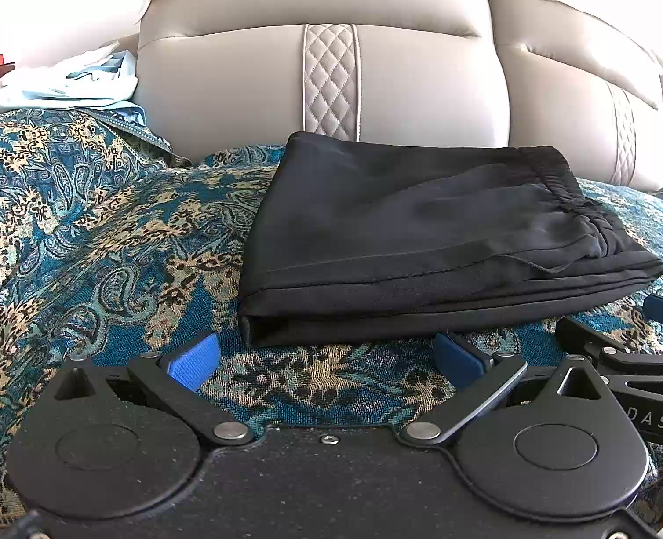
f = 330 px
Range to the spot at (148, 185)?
14.7 inches
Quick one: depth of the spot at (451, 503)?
1.6 inches
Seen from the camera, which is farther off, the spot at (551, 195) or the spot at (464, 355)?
the spot at (551, 195)
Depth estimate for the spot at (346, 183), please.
10.0 inches
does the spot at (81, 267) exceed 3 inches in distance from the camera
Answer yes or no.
yes
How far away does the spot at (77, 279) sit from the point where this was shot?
7.6 inches
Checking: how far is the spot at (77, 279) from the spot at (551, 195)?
15.6 inches
